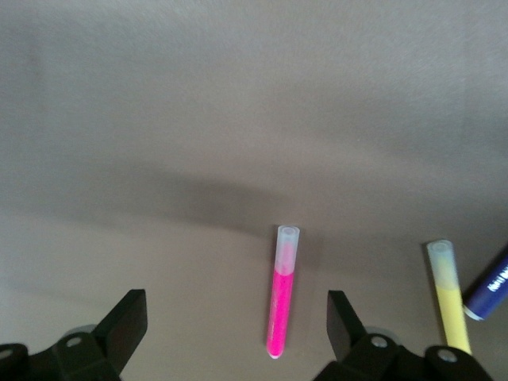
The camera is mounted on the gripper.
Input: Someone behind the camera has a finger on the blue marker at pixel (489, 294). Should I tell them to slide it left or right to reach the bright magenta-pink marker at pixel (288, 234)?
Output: left
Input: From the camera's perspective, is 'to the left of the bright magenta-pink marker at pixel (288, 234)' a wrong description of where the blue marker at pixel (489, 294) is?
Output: yes
